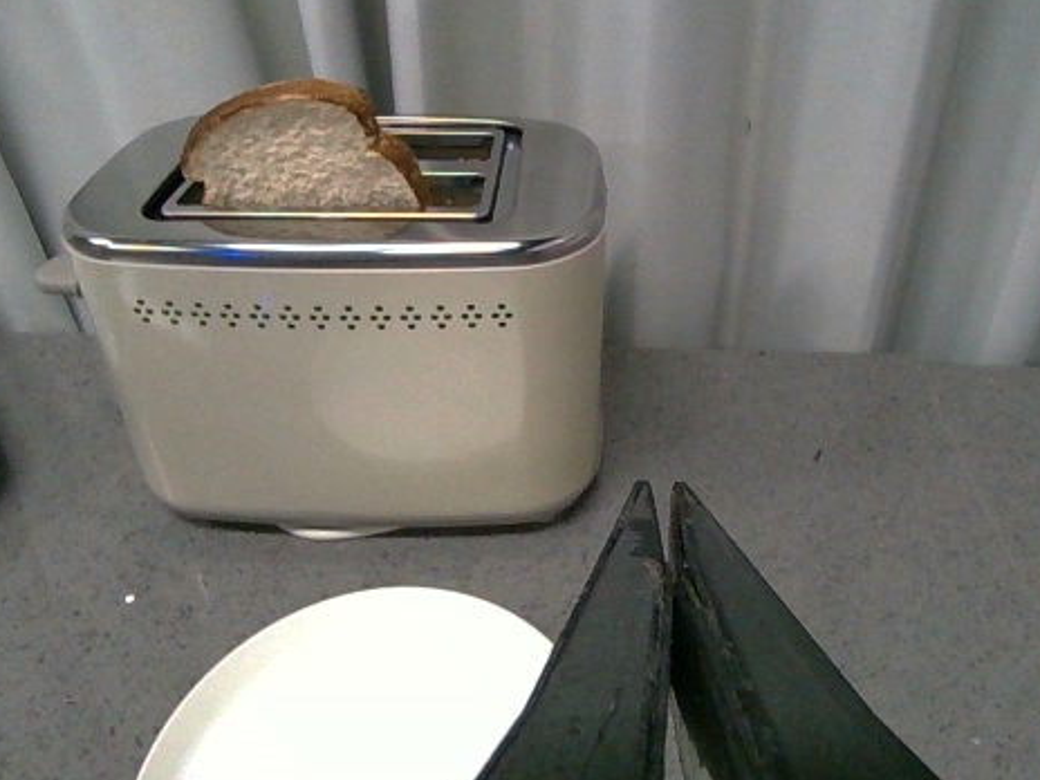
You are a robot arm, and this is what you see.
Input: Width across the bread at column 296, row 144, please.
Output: I'd say 2.4 in.
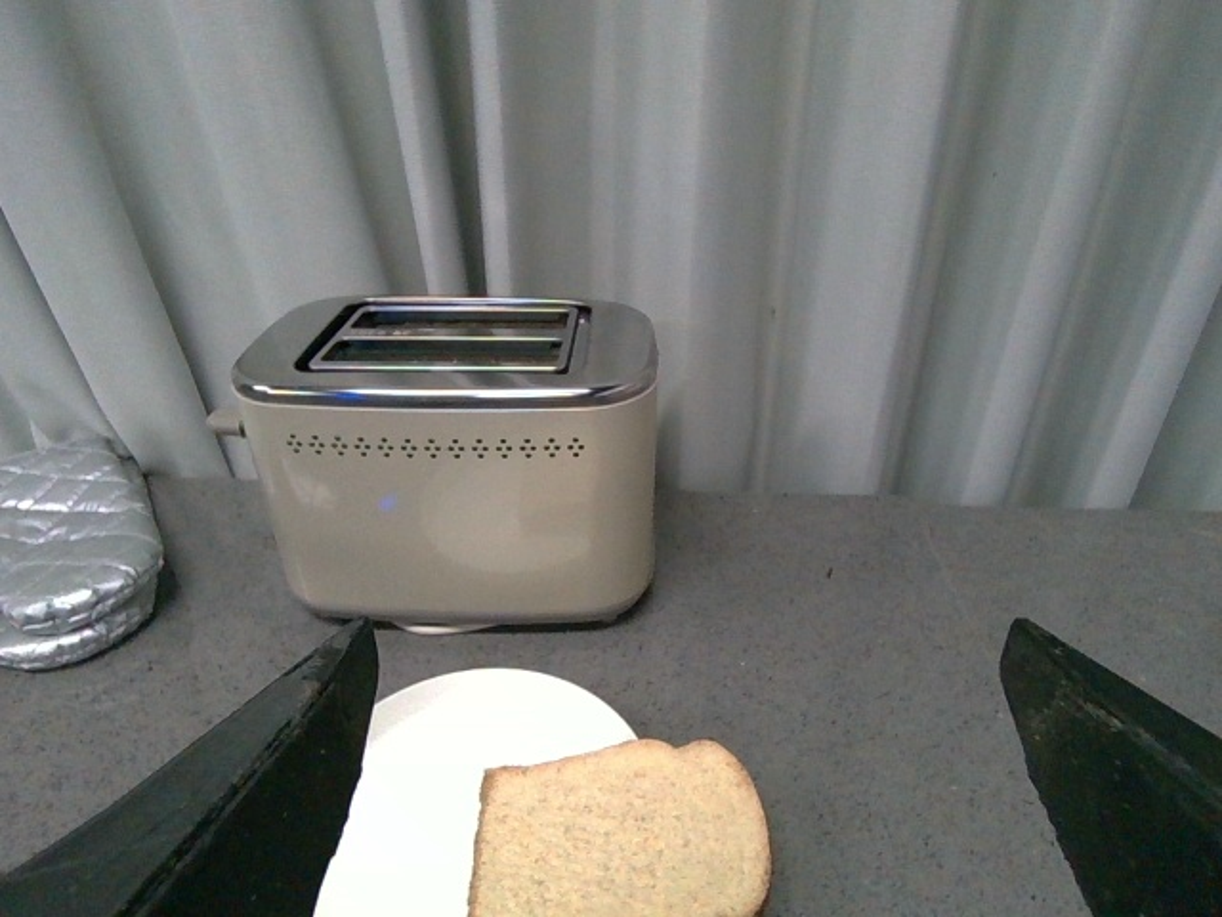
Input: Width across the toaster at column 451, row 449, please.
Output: I'd say 9.4 in.
